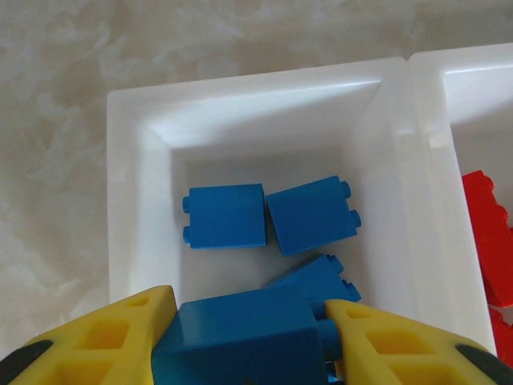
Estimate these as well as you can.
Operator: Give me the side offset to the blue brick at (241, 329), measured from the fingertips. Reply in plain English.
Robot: Seen from the wrist camera, the blue brick at (241, 329) is offset from the fingertips by 0.1 in left.
